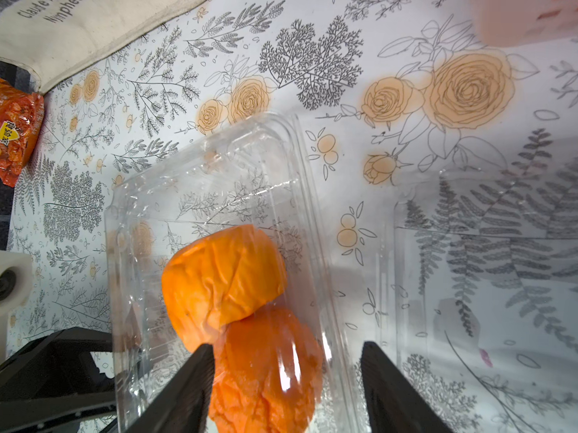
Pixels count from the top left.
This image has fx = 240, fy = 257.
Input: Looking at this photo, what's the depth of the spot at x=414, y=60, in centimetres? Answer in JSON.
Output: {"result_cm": 14.8}
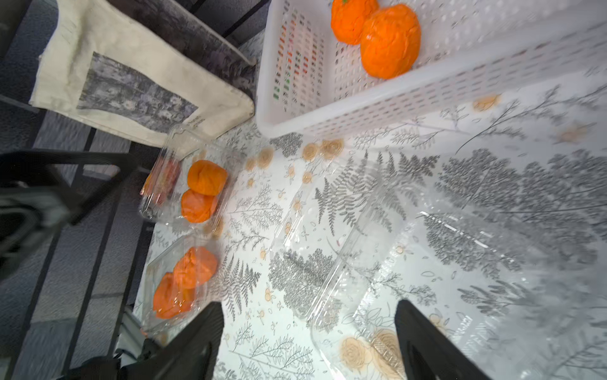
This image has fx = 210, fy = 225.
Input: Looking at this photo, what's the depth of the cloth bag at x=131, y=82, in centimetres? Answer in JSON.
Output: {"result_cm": 39.5}
